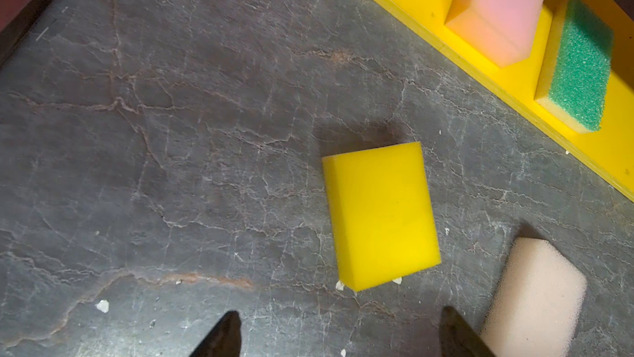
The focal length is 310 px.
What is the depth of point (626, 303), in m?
0.345
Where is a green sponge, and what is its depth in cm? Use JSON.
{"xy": [574, 77], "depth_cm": 30.2}
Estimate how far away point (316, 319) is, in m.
0.217
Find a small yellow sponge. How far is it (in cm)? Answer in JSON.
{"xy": [375, 180], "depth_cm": 21.2}
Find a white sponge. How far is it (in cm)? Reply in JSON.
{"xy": [528, 331], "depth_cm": 25.3}
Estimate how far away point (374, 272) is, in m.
0.205
